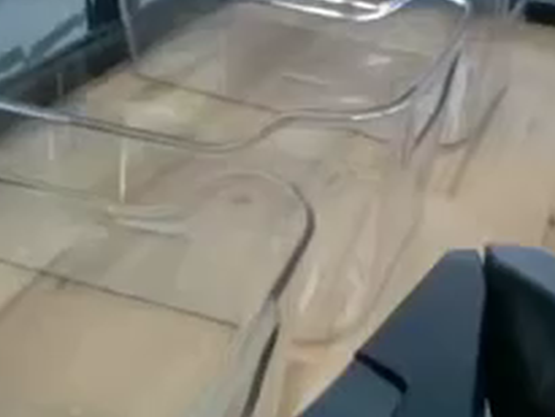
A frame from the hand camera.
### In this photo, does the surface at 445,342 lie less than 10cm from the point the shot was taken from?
yes

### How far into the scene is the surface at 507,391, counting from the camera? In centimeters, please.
8.9cm

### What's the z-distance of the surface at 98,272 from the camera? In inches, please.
15.7in

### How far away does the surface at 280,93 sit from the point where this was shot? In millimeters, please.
567mm

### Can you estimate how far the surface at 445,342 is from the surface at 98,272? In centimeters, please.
33.6cm

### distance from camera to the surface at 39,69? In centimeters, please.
52.7cm

